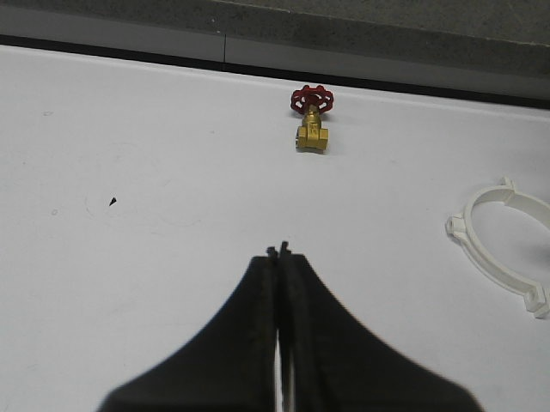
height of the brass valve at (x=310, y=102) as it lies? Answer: 3.8 cm
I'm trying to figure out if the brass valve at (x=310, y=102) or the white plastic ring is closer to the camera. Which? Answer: The white plastic ring
